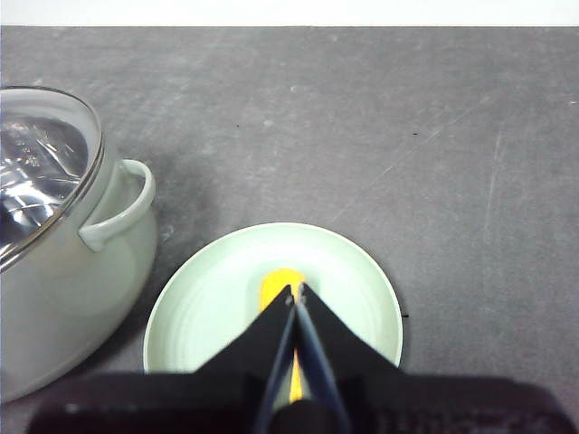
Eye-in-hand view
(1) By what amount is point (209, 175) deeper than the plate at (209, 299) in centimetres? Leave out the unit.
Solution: 11.9
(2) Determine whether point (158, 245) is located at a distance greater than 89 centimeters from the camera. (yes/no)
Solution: no
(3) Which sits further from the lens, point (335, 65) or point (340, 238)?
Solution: point (335, 65)
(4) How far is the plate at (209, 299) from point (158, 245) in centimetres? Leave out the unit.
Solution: 9.5
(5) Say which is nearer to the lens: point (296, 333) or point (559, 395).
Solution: point (296, 333)
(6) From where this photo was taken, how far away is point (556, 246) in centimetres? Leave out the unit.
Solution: 37.1
